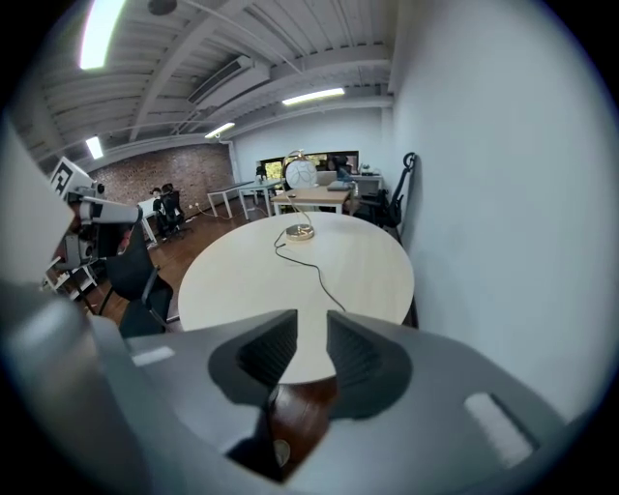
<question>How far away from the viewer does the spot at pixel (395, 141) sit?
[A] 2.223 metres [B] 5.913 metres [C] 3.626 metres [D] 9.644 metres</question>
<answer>[A]</answer>
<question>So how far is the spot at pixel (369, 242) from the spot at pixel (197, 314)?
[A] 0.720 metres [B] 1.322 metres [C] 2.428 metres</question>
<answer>[A]</answer>
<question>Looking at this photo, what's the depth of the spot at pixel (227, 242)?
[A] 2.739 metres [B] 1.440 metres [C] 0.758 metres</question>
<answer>[C]</answer>
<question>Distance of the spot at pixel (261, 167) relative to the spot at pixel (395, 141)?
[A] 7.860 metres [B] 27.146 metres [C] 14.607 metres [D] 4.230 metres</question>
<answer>[D]</answer>
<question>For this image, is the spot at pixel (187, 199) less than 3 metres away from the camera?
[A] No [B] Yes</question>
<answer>[A]</answer>
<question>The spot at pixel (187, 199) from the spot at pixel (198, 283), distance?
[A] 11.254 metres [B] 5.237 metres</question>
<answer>[B]</answer>
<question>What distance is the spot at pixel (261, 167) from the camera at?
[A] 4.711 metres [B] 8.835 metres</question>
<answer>[A]</answer>
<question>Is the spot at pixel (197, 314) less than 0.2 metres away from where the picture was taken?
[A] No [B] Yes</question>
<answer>[A]</answer>
